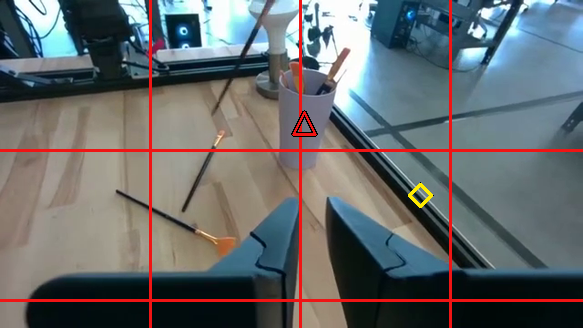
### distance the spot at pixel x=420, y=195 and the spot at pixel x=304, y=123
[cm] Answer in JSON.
{"answer_cm": 18.9}

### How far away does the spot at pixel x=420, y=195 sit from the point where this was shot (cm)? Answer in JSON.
{"answer_cm": 40.8}

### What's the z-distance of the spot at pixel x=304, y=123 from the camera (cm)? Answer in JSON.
{"answer_cm": 39.0}

